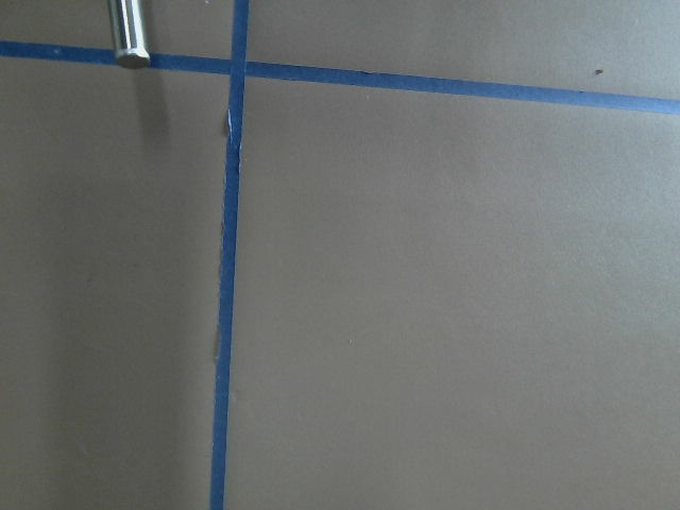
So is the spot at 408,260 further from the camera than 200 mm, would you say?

yes

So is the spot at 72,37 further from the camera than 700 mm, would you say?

no

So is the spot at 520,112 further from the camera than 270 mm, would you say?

yes

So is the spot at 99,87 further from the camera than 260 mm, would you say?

yes

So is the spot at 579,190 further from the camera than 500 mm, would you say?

no

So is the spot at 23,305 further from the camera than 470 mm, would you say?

no

